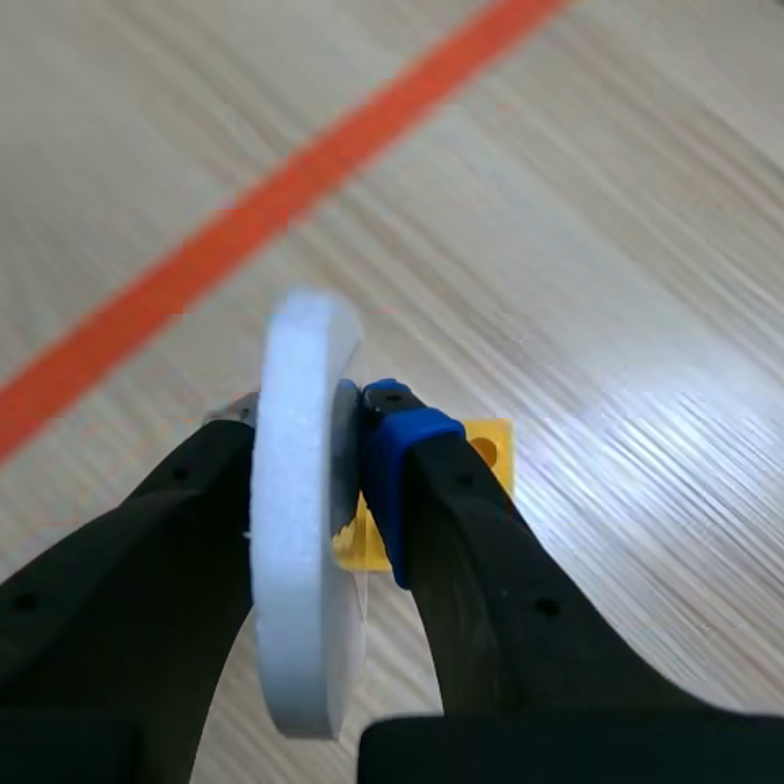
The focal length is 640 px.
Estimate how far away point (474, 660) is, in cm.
7.2
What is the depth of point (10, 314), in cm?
20.6
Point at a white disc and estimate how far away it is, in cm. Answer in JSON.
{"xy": [311, 605], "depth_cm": 7.8}
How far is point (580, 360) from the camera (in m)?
0.23
